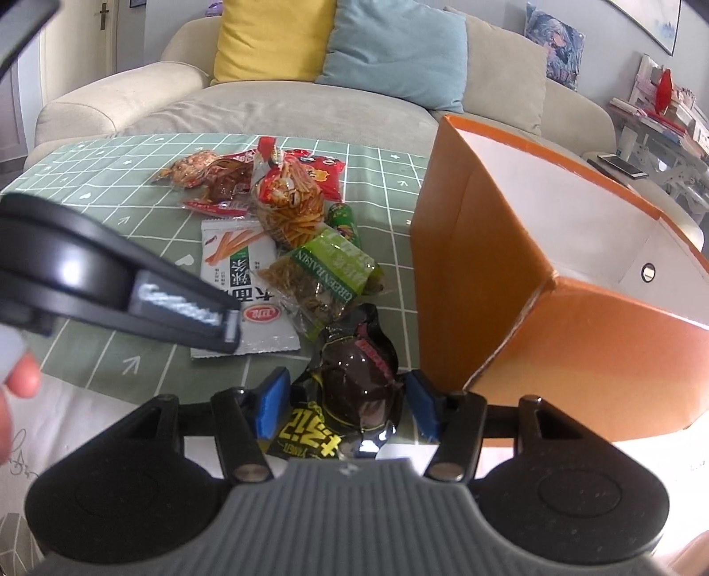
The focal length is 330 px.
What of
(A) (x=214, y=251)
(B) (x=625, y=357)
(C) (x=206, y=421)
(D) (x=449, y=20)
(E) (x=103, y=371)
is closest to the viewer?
(C) (x=206, y=421)

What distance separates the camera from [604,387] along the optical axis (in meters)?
0.111

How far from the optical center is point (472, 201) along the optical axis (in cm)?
13.5

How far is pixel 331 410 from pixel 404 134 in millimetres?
581

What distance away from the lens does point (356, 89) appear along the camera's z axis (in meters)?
0.818

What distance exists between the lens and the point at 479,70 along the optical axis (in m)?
0.825

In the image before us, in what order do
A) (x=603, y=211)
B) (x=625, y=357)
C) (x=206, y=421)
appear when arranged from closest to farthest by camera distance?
(x=206, y=421)
(x=625, y=357)
(x=603, y=211)

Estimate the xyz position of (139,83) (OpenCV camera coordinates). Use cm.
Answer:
(-55.4, -56.6, 60.2)

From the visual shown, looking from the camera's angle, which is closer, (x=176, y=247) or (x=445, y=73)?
(x=176, y=247)

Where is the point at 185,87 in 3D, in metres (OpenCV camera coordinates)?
(-0.494, -0.632, 0.758)

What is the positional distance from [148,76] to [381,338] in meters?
1.010

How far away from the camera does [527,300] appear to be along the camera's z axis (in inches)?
3.46

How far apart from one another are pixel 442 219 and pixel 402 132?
480mm

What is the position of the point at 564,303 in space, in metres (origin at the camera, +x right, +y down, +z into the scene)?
(0.064, 0.001, 0.084)

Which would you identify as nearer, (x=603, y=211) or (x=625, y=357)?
(x=625, y=357)

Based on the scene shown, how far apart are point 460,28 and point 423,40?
171 millimetres

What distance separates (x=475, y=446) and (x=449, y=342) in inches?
3.03

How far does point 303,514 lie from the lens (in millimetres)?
45

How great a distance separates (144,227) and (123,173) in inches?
6.33

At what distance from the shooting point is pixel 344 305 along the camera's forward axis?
0.184 m

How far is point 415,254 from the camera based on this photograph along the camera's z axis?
10.26 inches

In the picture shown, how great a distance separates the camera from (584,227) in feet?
0.913

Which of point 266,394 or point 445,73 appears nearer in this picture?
point 266,394
